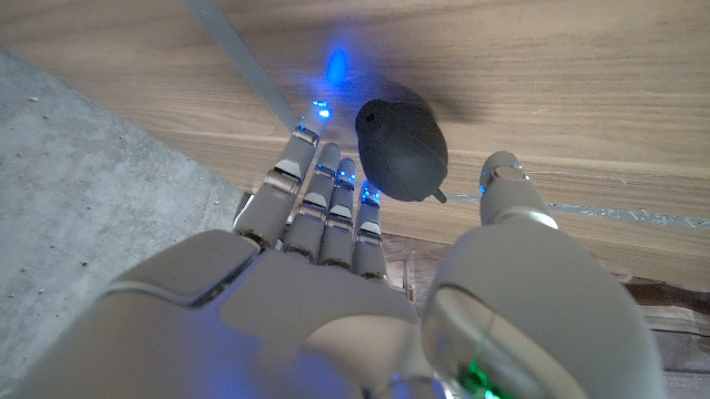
Q: Which one is closer up, point (105, 188) or point (641, 73)? Tell me briefly.
A: Point (641, 73) is nearer.
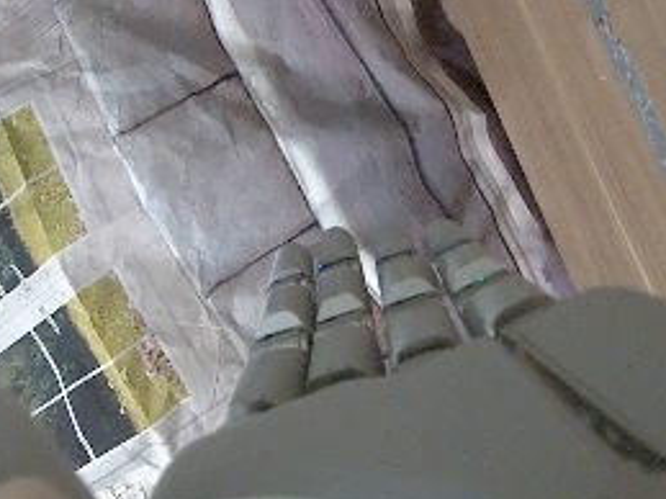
Q: Which one is closer up, point (597, 114) or point (39, 6)? Tell me briefly.
A: Point (597, 114) is nearer.
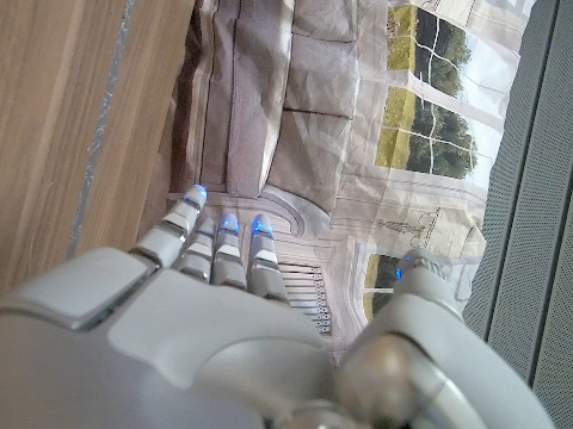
Q: Which one is closer up, point (98, 70) or point (361, 101)? Tell me briefly.
A: Point (98, 70) is nearer.
